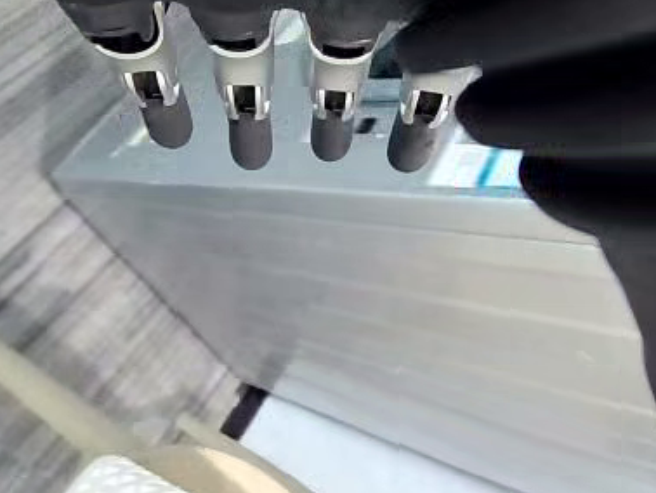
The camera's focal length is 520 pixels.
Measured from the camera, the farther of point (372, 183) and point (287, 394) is point (287, 394).
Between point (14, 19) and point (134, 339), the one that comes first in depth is point (14, 19).
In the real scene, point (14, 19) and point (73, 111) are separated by 12.1 centimeters, point to point.
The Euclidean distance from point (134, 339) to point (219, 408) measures 22.0 centimeters.
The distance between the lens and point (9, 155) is 61.9 centimeters.
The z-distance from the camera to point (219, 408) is 93.4 centimeters.
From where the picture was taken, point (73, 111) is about 67.1 centimeters away.
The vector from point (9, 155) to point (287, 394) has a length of 54.6 centimeters.
